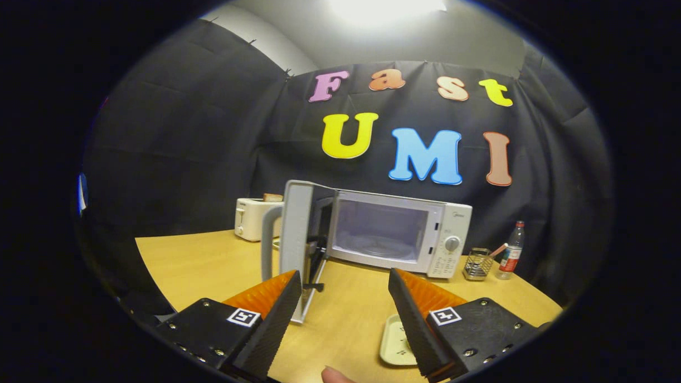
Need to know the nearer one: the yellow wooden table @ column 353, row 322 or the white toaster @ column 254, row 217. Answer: the yellow wooden table
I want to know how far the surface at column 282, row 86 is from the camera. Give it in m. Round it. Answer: 1.12 m
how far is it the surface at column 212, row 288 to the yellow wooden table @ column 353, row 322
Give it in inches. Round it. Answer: 11 in
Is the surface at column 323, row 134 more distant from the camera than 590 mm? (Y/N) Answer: Y
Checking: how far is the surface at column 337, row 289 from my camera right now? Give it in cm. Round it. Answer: 34 cm
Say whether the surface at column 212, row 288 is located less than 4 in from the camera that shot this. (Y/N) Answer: N
